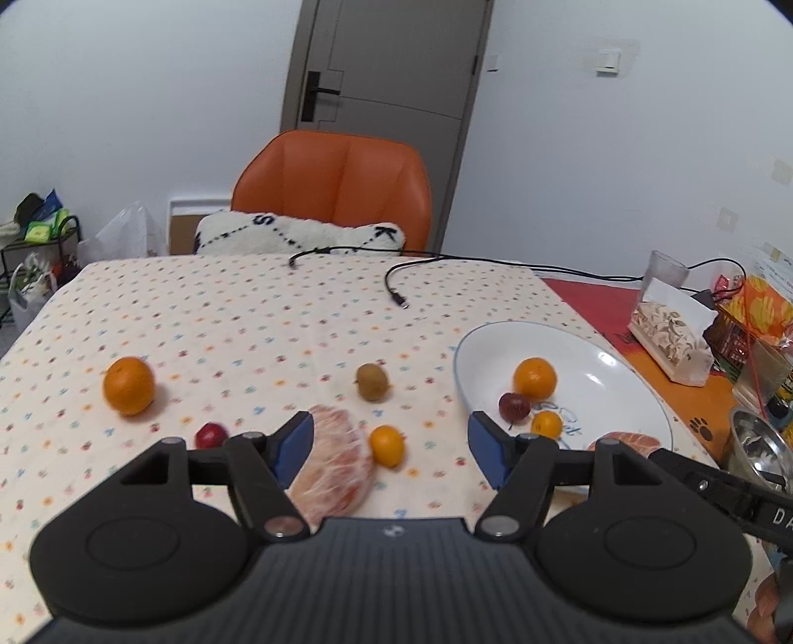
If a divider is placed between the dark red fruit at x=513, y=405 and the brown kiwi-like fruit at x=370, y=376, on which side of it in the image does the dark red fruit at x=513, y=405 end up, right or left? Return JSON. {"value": "right"}
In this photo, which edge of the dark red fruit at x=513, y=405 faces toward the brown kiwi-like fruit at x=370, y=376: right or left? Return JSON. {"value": "left"}
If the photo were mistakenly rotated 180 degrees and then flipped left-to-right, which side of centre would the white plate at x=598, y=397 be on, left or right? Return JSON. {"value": "right"}
